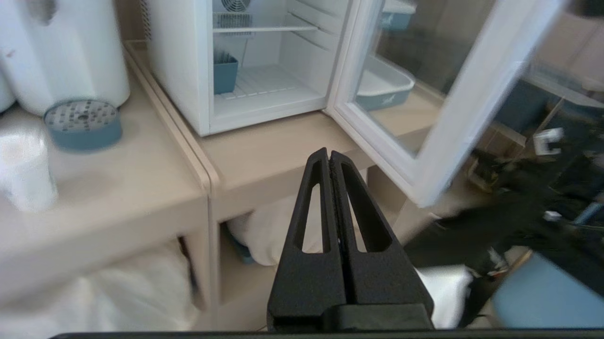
Which is the more faraway one, the cup at (26, 174) or the fridge at (179, 71)? -> fridge
Please report the distance between the lens and the spot at pixel (154, 209). I need it in centimetres. No need to be exact. Leave out the unit. -> 50
whether the spot at pixel (250, 261) is farther from the viewer than the spot at pixel (186, 80) -> yes
